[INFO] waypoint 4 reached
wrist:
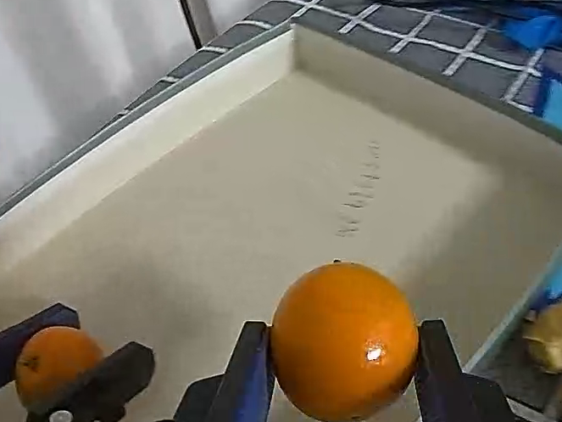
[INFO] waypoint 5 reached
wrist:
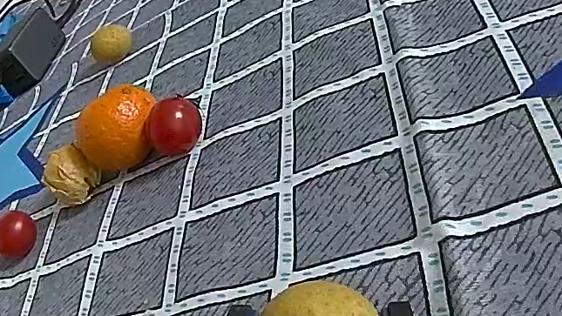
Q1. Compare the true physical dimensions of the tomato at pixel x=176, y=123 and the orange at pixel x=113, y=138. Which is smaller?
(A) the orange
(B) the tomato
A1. (B) the tomato

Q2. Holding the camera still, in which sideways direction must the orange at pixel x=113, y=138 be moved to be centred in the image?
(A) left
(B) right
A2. (B) right

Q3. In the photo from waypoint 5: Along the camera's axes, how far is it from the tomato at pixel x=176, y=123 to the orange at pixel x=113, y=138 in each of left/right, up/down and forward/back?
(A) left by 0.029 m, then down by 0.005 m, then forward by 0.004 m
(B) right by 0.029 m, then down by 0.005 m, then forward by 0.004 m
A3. (A) left by 0.029 m, then down by 0.005 m, then forward by 0.004 m

